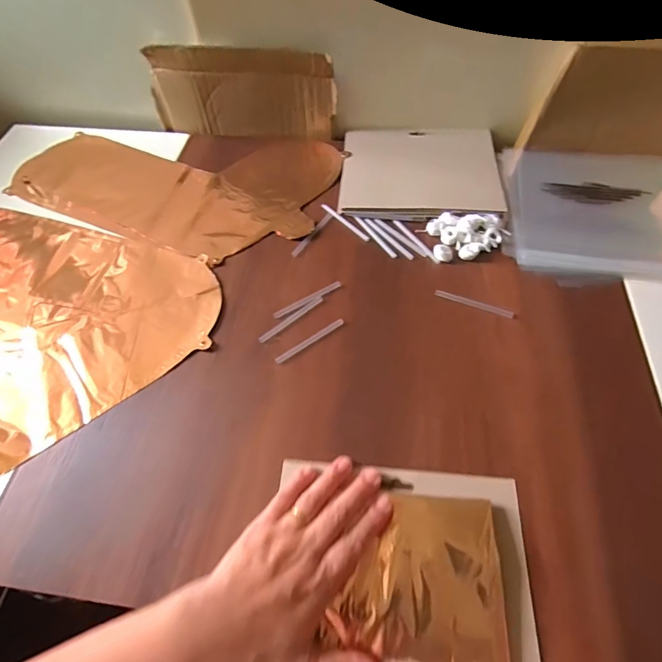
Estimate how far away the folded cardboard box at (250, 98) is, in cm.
55.0
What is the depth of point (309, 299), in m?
0.441
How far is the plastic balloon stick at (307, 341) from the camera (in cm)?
41.8
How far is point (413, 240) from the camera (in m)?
0.482
